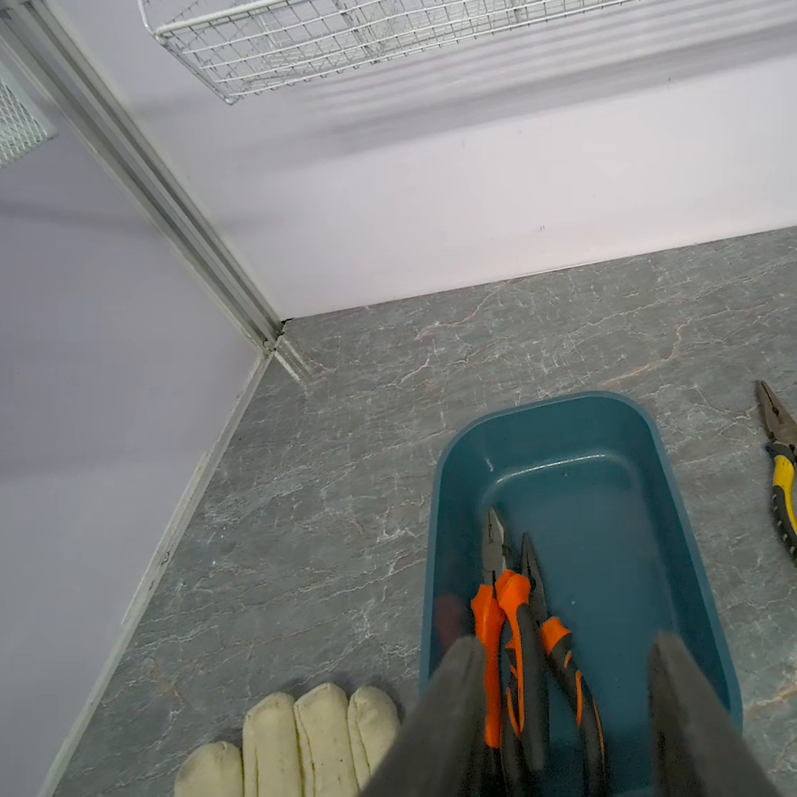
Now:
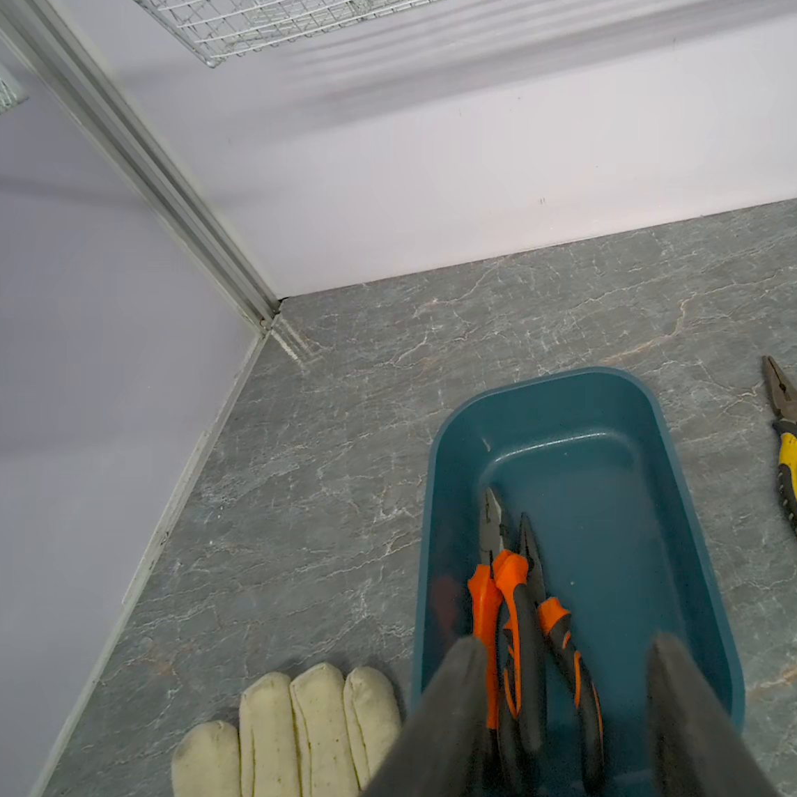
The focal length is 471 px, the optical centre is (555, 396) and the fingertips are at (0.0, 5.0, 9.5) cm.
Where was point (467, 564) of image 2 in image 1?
[470, 584]
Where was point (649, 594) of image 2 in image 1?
[648, 614]
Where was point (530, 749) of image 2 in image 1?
[533, 768]
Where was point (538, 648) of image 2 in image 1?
[540, 667]
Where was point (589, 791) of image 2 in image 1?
out of view
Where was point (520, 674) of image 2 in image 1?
[523, 694]
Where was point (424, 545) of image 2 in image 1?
[428, 565]
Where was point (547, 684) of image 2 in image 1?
[549, 703]
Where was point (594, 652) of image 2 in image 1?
[595, 671]
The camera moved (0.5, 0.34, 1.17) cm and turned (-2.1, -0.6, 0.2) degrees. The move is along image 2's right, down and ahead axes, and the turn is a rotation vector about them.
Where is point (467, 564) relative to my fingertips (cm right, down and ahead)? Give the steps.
Same point in image 1: (470, 584)
Lens distortion: small
Without the rotation = (470, 584) rotated by (2.1, 0.6, -0.2) degrees = (477, 564)
Parallax in x = 477 - 467 = 10 px
Pixels from centre = 477 - 555 = -78 px
Depth = (focal length * move right - pixels from centre * move ahead) / parallax = (471 * 0.5 - (-78) * 1.17) / 10 = (235.5 - (-91.26)) / 10 = 326.76 / 10 = 32.7 cm
Right of the camera ~ -6.1 cm
Down from the camera ~ 10.9 cm
From the fingertips = (right, down, depth) - fingertips = (-6.1, 10.9, 32.7) - (0.0, 5.0, 9.5) = (-6.1, 5.9, 23.2) cm
Would closing now pinch that exact spot? no
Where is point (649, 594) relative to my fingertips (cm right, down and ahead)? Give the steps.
Same point in image 1: (648, 614)
Lens distortion: small
Without the rotation = (648, 614) rotated by (2.1, 0.6, -0.2) degrees = (652, 593)
Parallax in x = 652 - 649 = 3 px, too small to triangulate
Estimated depth ~ 30.7 cm
Right of the camera ~ 6.2 cm
Down from the camera ~ 12.1 cm
From the fingertips = (right, down, depth) - fingertips = (6.2, 12.1, 30.7) - (0.0, 5.0, 9.5) = (6.2, 7.1, 21.2) cm
Would closing now pinch that exact spot? no
